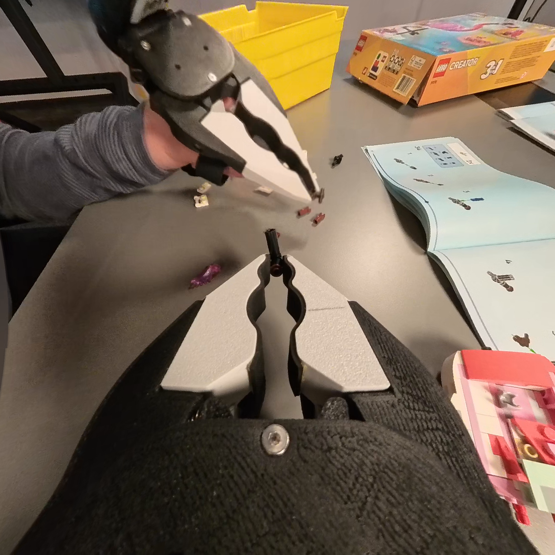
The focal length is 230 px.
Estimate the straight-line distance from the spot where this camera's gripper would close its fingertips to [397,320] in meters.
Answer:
0.103

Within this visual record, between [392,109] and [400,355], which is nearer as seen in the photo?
[400,355]

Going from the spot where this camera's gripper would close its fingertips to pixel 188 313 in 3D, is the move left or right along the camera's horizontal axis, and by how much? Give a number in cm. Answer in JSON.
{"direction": "left", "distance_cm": 3.4}

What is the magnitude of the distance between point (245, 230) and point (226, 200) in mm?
57

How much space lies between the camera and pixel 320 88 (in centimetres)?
42.6

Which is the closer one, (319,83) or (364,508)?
(364,508)

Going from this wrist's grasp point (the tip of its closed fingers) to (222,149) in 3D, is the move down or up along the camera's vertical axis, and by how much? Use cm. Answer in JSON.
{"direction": "up", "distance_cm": 7.9}

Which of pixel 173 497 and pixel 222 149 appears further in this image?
pixel 222 149

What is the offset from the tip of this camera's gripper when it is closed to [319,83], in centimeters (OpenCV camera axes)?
(7.6, -33.3, 26.2)

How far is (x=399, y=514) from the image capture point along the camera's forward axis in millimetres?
40

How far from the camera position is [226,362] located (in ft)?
0.232

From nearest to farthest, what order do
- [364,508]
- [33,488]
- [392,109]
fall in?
[364,508] → [33,488] → [392,109]

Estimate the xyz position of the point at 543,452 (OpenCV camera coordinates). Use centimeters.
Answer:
(11.7, 7.7, 10.3)

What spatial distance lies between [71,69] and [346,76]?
3012 millimetres

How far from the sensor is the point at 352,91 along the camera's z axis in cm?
43.2

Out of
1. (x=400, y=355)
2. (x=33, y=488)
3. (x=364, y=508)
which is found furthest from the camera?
(x=33, y=488)

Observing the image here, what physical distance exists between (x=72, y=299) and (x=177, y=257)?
0.092 metres

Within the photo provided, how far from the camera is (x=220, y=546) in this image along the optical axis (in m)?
0.037

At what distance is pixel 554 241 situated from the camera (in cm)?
20.2

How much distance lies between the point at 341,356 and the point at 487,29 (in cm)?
62.5

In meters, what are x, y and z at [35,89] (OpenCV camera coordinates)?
(-1.316, -1.023, 1.269)

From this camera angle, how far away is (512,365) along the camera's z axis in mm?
121

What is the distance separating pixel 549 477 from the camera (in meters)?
0.096

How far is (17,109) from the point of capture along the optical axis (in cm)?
215.1

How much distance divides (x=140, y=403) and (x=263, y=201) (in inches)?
9.35

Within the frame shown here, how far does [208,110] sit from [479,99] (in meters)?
0.467

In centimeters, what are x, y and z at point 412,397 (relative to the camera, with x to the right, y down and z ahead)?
(3.6, 3.2, 6.2)
